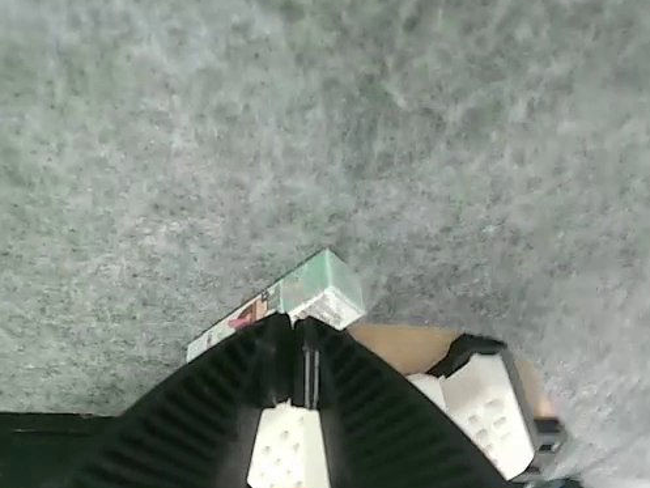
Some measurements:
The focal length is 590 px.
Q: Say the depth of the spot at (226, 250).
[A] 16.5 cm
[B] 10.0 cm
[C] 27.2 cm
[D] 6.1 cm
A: [A] 16.5 cm
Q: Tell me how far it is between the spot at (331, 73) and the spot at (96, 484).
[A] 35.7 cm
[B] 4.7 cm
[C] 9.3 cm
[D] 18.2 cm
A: [C] 9.3 cm
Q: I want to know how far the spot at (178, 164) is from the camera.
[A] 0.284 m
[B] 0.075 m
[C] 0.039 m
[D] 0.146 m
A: [D] 0.146 m
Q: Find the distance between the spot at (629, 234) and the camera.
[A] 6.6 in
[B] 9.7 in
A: [A] 6.6 in
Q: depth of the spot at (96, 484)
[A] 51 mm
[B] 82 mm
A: [B] 82 mm
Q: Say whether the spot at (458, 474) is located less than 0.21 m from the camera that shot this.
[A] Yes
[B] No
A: [A] Yes
